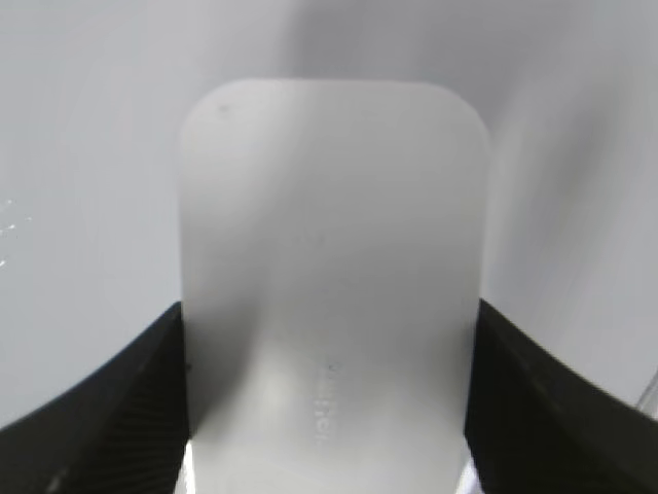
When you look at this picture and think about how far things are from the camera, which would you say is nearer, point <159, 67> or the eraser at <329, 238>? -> The closer one is the eraser at <329, 238>.
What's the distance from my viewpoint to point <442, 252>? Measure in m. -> The camera is 0.104 metres from point <442, 252>.
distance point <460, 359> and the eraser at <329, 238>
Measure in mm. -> Around 39 millimetres, point to point.
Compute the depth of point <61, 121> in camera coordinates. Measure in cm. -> Maybe 20.1 centimetres.
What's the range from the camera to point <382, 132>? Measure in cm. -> Roughly 9.7 centimetres from the viewpoint.
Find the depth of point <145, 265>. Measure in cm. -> Point <145, 265> sits about 21.5 centimetres away.
